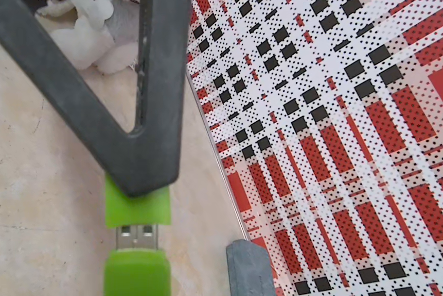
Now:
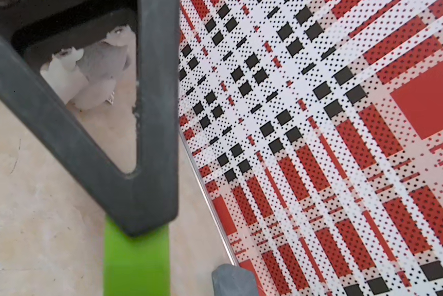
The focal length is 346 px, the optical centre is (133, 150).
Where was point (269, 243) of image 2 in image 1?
[284, 222]
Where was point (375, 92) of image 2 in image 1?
[412, 73]
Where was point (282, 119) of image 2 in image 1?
[308, 97]
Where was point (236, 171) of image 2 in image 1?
[254, 148]
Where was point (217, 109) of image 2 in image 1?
[239, 83]
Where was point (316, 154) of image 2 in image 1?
[342, 135]
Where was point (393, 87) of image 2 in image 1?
[433, 70]
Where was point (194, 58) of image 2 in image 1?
[218, 28]
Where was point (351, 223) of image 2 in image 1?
[373, 206]
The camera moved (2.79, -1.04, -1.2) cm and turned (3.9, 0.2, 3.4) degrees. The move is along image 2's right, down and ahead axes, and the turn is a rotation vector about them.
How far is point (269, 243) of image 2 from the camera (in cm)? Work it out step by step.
In image 1: (284, 222)
Lens distortion: small, but non-square pixels can throw off triangulation
Depth by eye ≈ 58.5 cm
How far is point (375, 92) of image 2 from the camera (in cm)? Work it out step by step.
In image 1: (412, 73)
Lens distortion: small, but non-square pixels can throw off triangulation
Depth by eye ≈ 47.0 cm
